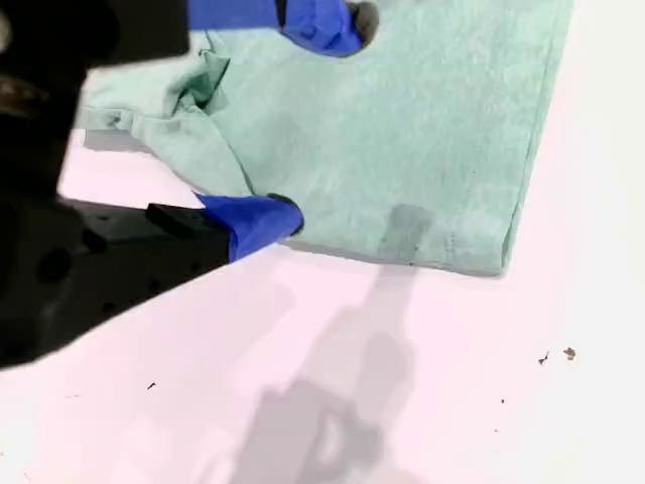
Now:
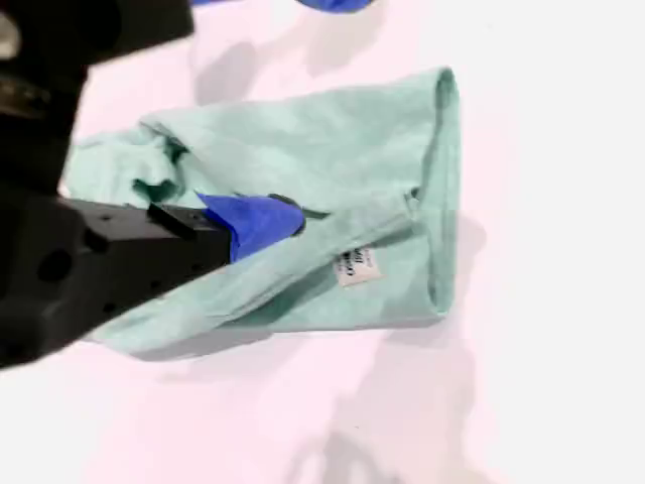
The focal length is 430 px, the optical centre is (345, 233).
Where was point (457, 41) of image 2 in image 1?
out of view
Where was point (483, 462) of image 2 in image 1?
[524, 371]
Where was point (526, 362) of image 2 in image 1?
[620, 267]
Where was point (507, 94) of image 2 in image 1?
out of view
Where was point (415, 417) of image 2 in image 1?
[452, 315]
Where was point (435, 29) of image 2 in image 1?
out of view
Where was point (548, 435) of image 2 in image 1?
[623, 350]
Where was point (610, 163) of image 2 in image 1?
out of view
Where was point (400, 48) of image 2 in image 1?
out of view
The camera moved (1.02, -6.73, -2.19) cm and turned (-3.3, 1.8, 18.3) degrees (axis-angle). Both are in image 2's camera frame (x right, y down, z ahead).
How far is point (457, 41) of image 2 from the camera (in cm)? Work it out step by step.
Same point in image 1: out of view, so can't triangulate
Estimated depth ≈ 16.7 cm
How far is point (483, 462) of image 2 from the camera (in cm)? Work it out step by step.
Same point in image 1: (524, 371)
Lens distortion: too large to triangulate
Estimated depth ≈ 15.2 cm
